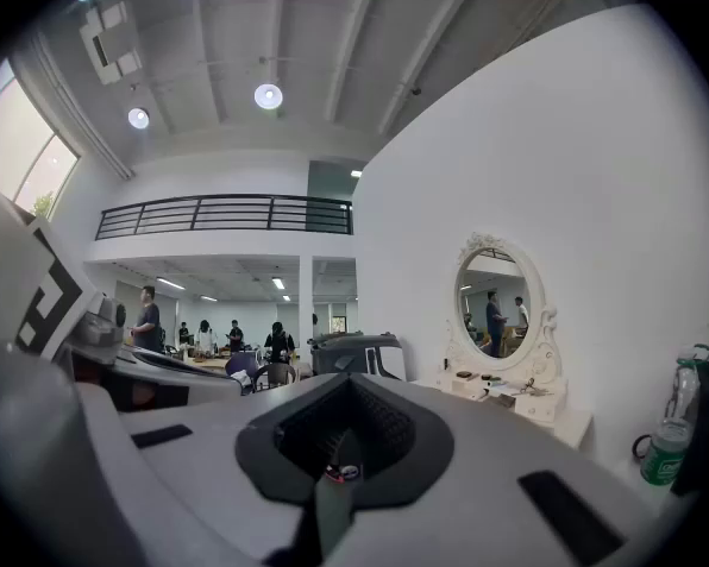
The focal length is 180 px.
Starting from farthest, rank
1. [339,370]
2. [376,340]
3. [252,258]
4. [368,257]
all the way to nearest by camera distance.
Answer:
[252,258], [368,257], [376,340], [339,370]

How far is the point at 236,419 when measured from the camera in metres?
0.053

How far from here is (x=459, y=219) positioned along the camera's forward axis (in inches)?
38.69

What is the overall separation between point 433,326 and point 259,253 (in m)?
2.780

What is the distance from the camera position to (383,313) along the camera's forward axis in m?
2.003

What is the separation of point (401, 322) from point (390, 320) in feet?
0.715

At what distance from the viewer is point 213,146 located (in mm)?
2948

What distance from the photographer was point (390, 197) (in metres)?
1.875

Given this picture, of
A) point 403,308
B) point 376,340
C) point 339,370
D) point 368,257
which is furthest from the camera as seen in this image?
point 368,257

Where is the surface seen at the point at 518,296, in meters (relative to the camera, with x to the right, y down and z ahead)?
(0.749, 0.054, 0.666)

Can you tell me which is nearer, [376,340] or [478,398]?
[478,398]

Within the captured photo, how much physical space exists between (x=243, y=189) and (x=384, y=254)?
134.12 inches

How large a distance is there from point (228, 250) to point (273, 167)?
7.615 ft

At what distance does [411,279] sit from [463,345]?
2.308 feet

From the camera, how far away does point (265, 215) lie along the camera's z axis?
3.158 metres

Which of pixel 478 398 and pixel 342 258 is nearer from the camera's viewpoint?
pixel 478 398

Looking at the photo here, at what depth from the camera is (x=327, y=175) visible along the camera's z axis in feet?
14.199

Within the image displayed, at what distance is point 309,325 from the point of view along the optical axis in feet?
9.007

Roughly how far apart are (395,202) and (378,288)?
3.224 ft

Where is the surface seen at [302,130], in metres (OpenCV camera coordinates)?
(-1.176, -3.583, 3.401)

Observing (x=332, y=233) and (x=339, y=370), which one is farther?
(x=332, y=233)

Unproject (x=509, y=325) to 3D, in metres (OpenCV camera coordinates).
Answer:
(0.740, 0.192, 0.698)

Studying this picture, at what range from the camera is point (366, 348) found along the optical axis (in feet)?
4.067
